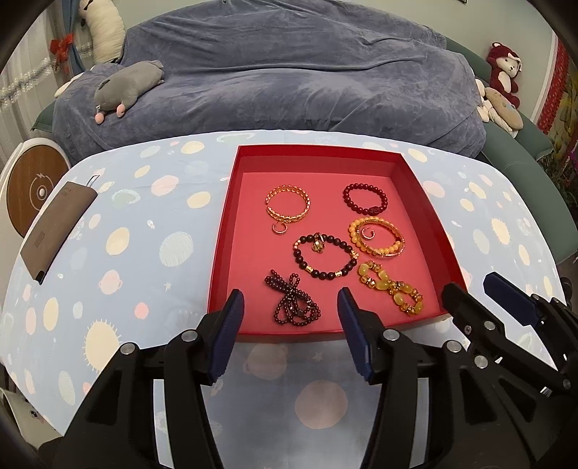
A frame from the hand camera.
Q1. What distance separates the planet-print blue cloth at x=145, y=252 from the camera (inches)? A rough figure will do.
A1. 9 inches

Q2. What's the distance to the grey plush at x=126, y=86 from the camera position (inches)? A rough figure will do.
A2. 24 inches

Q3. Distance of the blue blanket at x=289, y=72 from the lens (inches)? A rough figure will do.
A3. 32 inches

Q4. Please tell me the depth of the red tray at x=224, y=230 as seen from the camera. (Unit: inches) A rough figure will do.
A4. 8 inches

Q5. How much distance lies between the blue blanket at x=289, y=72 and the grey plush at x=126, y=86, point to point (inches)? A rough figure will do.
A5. 30 inches

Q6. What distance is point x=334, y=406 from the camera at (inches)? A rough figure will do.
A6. 6 inches

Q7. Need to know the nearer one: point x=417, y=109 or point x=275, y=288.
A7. point x=275, y=288

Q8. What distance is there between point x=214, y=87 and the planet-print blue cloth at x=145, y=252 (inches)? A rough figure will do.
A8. 32 inches

